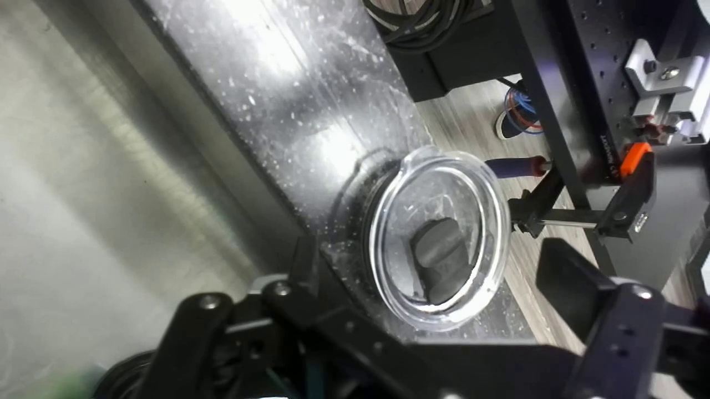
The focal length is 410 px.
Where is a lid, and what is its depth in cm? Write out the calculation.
Position in the image: (437, 231)
Edges: (420, 329), (452, 152)
Size in pixels = sqrt((452 - 420)**2 + (329 - 152)**2) = 180 px
True size ~ 8.5 cm
Depth = focal length * true size / size in pixels = 410 * 8.5 / 180 = 19.4 cm
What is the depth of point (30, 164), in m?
0.236
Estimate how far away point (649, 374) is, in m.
0.076
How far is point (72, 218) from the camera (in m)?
0.249
